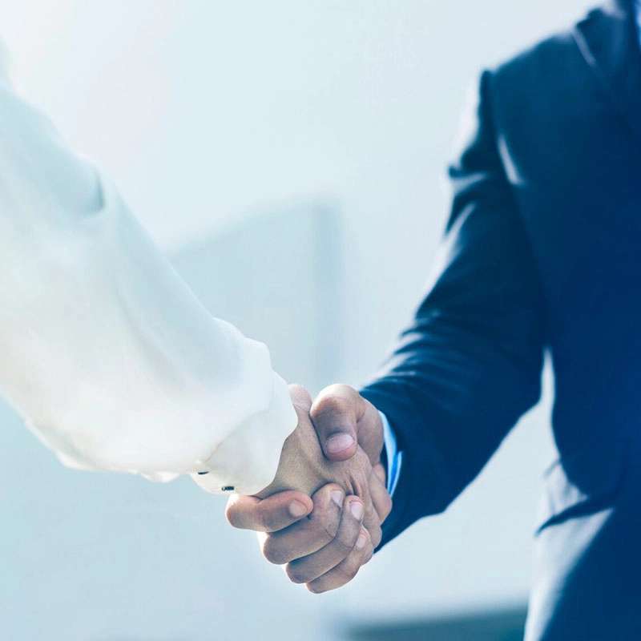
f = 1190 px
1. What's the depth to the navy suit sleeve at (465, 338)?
Roughly 43.3 inches from the viewpoint.
